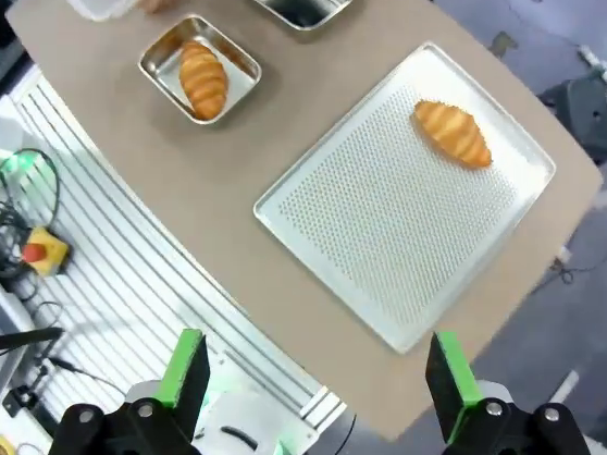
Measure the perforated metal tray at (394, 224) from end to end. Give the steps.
Physical size ~ 31.0 cm
Endpoints: (339, 122), (483, 266)
Size in the image = sqrt((483 - 339)**2 + (266 - 122)**2) = 204 px
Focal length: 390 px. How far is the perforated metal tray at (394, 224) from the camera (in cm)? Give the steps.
Distance from the camera = focal length * physical size / size in the image = 390 * 31.0 / 204 = 59.3 cm
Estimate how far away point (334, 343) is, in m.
0.55
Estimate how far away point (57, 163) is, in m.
0.71
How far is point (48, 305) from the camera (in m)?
0.68
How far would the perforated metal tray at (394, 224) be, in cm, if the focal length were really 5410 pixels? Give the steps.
Distance from the camera = focal length * physical size / size in the image = 5410 * 31.0 / 204 = 822.1 cm
